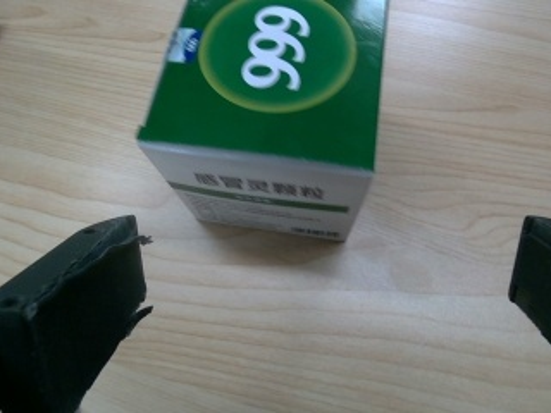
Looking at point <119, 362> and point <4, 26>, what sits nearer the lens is point <119, 362>.
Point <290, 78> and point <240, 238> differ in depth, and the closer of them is point <290, 78>.
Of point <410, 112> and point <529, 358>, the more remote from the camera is point <410, 112>.
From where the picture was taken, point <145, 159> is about 20 cm away.
